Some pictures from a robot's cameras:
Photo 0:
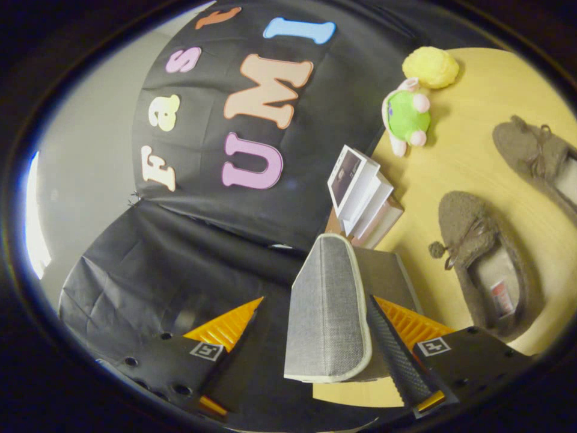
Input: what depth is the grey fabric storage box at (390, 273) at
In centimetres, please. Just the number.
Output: 29
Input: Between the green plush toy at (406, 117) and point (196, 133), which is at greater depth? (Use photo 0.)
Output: point (196, 133)
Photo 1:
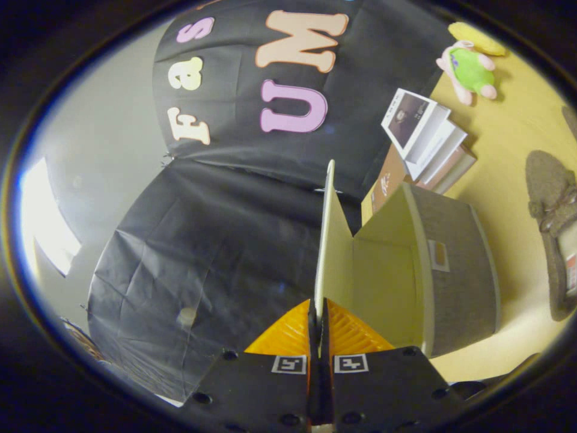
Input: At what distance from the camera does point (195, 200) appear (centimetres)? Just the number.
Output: 102
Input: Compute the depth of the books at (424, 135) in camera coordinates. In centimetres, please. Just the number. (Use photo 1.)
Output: 30
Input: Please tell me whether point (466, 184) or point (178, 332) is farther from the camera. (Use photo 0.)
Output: point (178, 332)
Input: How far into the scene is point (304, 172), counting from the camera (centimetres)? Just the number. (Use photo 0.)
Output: 93
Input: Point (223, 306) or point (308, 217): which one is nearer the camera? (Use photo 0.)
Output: point (223, 306)
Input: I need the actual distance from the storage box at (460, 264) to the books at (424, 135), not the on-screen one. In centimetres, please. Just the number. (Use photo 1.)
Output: 30
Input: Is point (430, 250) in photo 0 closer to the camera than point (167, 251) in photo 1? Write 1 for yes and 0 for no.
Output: 1
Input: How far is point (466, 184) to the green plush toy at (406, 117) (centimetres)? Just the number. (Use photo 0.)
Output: 21
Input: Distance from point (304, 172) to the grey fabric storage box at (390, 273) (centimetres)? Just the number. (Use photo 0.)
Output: 74
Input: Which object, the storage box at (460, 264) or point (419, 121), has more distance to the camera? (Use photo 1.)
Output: point (419, 121)
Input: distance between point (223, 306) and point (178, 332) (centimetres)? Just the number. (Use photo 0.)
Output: 27
